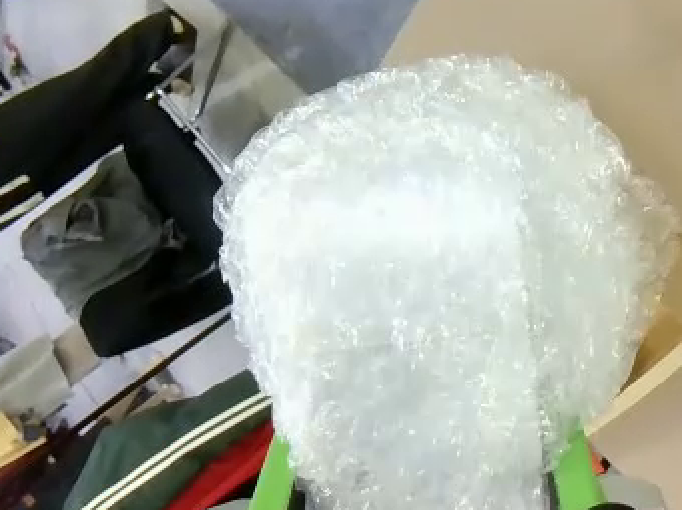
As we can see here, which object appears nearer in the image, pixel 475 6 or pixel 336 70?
pixel 475 6

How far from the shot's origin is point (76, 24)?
277.2cm

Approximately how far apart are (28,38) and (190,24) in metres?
1.339

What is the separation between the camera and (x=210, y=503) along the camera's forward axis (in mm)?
1408

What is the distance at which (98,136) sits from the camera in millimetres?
2200

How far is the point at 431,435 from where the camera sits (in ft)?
0.402

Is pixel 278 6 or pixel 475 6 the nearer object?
pixel 475 6

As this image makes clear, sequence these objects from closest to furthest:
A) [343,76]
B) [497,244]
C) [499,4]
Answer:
1. [497,244]
2. [499,4]
3. [343,76]

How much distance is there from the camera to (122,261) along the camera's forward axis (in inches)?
82.07

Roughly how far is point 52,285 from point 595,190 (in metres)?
2.167

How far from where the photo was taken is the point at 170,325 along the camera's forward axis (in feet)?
6.921

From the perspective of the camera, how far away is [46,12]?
9.488 feet

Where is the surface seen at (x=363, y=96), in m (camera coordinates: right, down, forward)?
(0.004, -0.028, 0.128)

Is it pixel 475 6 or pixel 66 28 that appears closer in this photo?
pixel 475 6

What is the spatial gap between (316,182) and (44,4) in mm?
3229

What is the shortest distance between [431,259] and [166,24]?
2386 millimetres

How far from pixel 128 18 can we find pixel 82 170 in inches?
25.89

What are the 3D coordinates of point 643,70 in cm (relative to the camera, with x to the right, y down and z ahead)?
(22.1, -13.7, 49.2)

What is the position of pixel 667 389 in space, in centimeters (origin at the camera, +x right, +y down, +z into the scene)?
(30.3, 12.9, 62.4)

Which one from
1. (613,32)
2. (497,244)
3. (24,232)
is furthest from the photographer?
(24,232)

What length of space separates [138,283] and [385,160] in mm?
2076

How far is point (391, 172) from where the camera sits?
118 millimetres

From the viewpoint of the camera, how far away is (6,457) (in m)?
2.570
